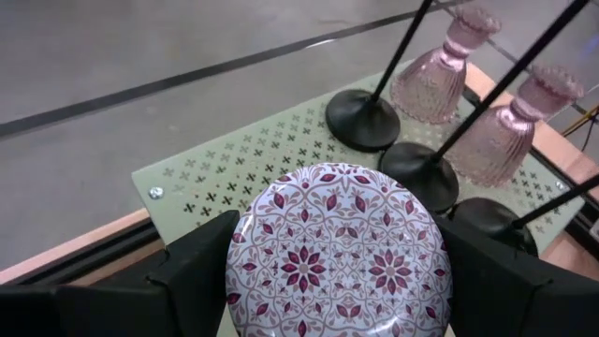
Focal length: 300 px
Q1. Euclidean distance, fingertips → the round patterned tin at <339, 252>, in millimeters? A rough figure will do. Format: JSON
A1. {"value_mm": 29}

